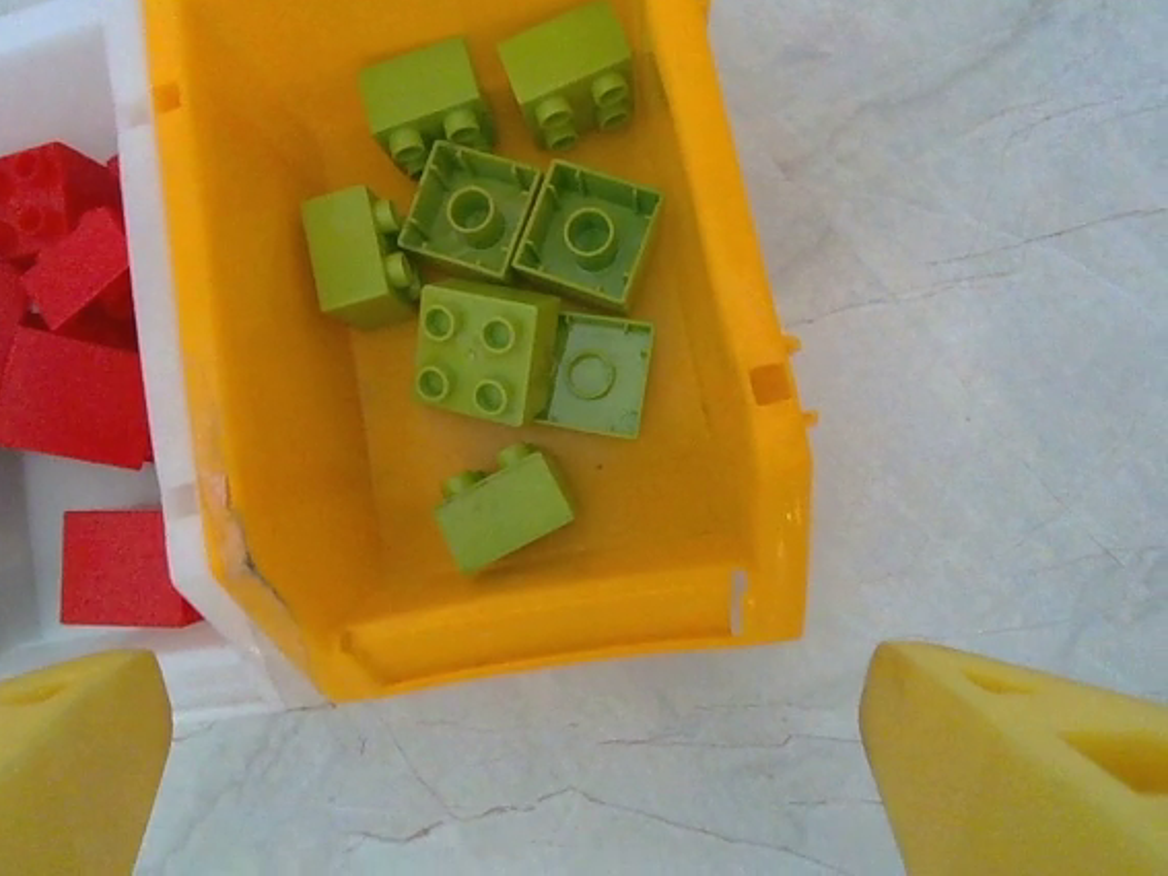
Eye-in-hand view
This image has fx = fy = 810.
**From the camera's view, to reach the red lego at (112, 576), which way must the orange-yellow container at (324, 464) travel horizontally?**
Left.

**How must the orange-yellow container at (324, 464) translate in the camera frame (left/right, up/down, forward/back) to arrive where the green lego at (497, 514) is?**
45mm right / 11mm down / 8mm back.

**Is the green lego at (497, 514) narrow enough for gripper fingers that max out at 10mm?**
No.

